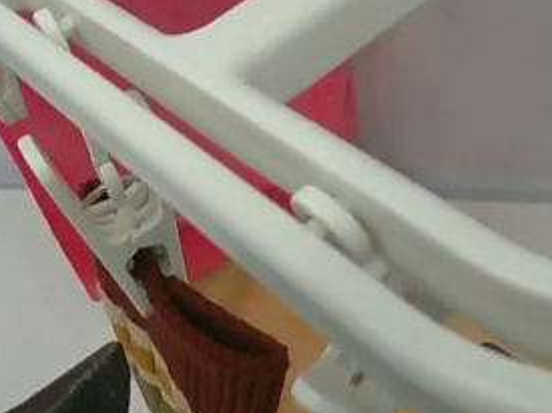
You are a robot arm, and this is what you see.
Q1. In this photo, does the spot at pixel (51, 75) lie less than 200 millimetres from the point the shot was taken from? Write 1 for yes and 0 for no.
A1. 1

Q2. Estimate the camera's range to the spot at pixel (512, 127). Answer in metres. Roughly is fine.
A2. 0.68 metres

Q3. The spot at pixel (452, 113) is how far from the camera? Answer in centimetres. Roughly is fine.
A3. 68 centimetres

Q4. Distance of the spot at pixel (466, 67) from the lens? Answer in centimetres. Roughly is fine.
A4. 65 centimetres

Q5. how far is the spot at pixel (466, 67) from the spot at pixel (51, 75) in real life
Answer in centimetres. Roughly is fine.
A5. 57 centimetres

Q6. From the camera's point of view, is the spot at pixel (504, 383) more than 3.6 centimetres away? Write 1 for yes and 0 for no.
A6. 1

